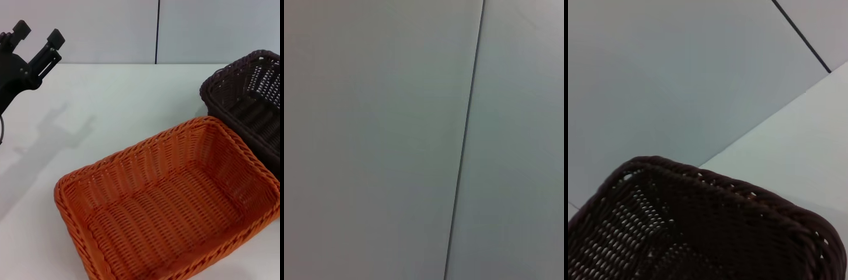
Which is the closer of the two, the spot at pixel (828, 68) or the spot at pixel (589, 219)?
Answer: spot at pixel (589, 219)
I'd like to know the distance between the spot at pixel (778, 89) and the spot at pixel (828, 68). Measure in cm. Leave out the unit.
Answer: 6.3
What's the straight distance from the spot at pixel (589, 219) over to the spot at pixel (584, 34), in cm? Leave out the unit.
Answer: 20.8
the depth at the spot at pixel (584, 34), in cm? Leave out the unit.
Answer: 41.9
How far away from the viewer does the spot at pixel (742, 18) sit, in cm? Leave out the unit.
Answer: 42.4
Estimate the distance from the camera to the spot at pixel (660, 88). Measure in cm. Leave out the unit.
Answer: 45.6
